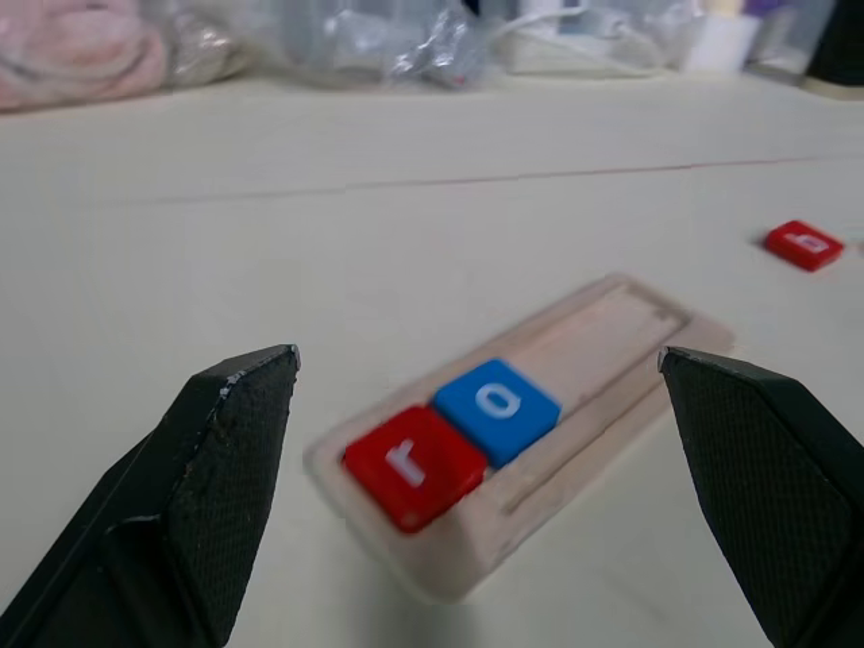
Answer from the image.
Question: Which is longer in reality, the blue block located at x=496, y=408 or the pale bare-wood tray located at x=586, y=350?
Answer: pale bare-wood tray

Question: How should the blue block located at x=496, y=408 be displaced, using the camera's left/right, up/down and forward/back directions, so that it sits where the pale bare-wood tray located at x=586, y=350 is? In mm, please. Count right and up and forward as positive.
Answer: [41, 16, 48]

